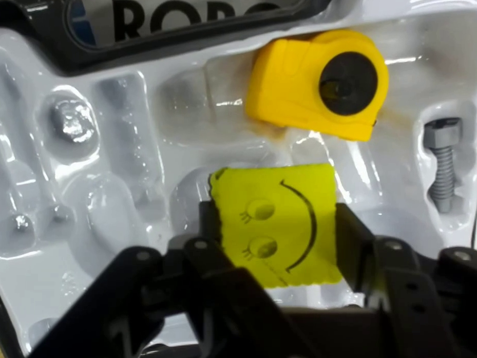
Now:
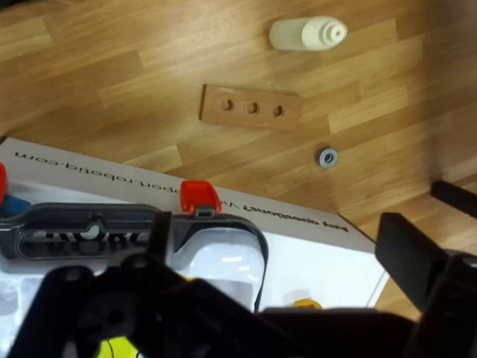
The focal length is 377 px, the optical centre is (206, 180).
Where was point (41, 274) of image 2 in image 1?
[115, 72]
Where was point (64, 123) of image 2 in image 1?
out of view
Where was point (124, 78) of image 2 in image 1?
out of view
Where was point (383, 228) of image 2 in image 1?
on the gripper
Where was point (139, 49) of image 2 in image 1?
out of view
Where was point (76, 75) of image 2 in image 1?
out of view
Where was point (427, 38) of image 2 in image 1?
out of view
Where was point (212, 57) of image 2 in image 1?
out of view
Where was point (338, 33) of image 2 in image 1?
out of view
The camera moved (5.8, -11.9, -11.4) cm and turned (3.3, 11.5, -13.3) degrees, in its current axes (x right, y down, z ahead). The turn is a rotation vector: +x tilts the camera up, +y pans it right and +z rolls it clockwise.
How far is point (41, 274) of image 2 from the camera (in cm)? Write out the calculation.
Same point in image 1: (115, 72)
Lens distortion: small
Corrected for the turn = (115, 72) rotated by (-3.3, -11.5, 13.3) degrees = (60, 61)
Disparity in y = 61 - 274 = -213 px
Pixels from centre = 61 - 180 = -119 px
Depth = (focal length * move down - pixels from centre * move ahead) / disparity = (377 * (-11.9) - (-119) * (-11.4)) / (-213) = (-4486.3 - 1356.6) / (-213) = -5842.9 / (-213) = 27.4 cm
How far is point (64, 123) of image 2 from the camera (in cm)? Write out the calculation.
Same point in image 1: out of view, so can't triangulate
Depth by eye: about 39.4 cm
